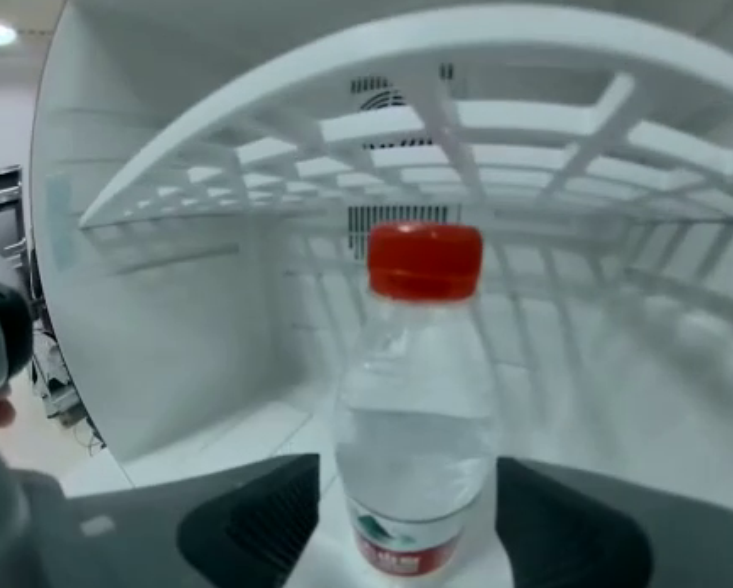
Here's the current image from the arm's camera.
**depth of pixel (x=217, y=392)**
The distance between the lens and pixel (x=217, y=392) is 24.5 centimetres.

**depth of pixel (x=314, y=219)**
The distance between the lens and pixel (x=314, y=219) is 25.1 centimetres.

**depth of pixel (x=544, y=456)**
The distance between the lens and pixel (x=544, y=456) is 16.9 centimetres.

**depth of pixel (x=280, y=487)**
The distance between the lens and pixel (x=280, y=487) is 5.8 centimetres.

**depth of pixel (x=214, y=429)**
The distance between the lens and pixel (x=214, y=429) is 23.0 centimetres.

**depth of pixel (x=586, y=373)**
The distance between the lens and pixel (x=586, y=373) is 14.9 centimetres.

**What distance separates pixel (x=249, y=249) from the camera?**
In this image, the depth of pixel (x=249, y=249) is roughly 27.9 centimetres.

